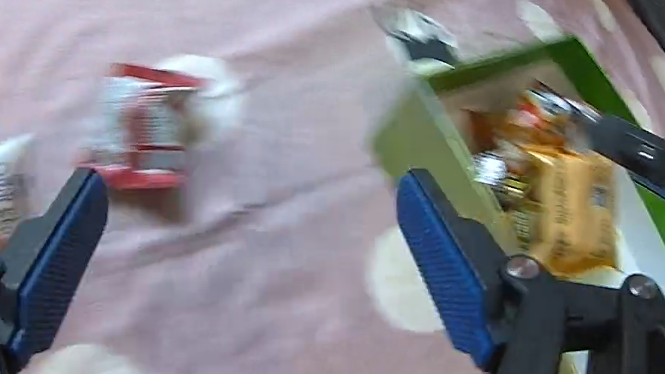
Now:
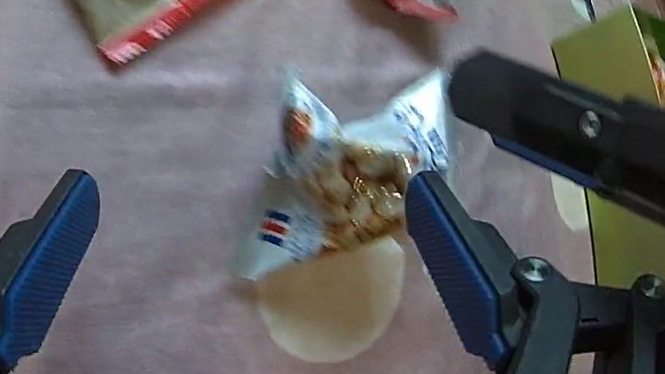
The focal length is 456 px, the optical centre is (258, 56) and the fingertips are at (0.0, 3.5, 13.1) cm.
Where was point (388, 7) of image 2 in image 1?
[115, 190]
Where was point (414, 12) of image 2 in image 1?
[139, 187]
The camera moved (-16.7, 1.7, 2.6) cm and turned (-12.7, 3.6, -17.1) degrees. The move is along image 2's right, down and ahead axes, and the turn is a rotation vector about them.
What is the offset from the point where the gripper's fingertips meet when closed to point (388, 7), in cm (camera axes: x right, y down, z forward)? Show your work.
Match in image 1: (115, 190)
Lens distortion: small
Without the rotation = (115, 190) rotated by (12.7, -3.6, 17.1) degrees = (69, 37)
Disparity in x = 69 - 388 = -319 px
Pixels from centre = 69 - 258 = -189 px
Depth = (focal length × move right - pixels from centre × move ahead) / disparity = (456 × (-16.7) - (-189) × 2.6) / (-319) = (-7615.2 - (-491.4)) / (-319) = -7123.8 / (-319) = 22.3 cm
Right of the camera ≈ 6.6 cm
Down from the camera ≈ -2.5 cm
Offset = (right, down, depth) - fingertips = (6.6, -2.5, 22.3) - (0.0, 3.5, 13.1) = (6.6, -6.0, 9.2) cm
Between the fingers? no
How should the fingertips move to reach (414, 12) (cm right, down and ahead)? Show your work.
Match in image 1: (139, 187)
Lens distortion: small
Without the rotation = (139, 187) rotated by (12.7, -3.6, 17.1) degrees = (94, 41)
Disparity in x = 94 - 414 = -320 px
Pixels from centre = 94 - 258 = -164 px
Depth = (focal length × move right - pixels from centre × move ahead) / disparity = (456 × (-16.7) - (-164) × 2.6) / (-320) = (-7615.2 - (-426.4)) / (-320) = -7188.8 / (-320) = 22.5 cm
Right of the camera ≈ 8.1 cm
Down from the camera ≈ -2.3 cm
Offset = (right, down, depth) - fingertips = (8.1, -2.3, 22.5) - (0.0, 3.5, 13.1) = (8.1, -5.8, 9.4) cm
Between the fingers? no
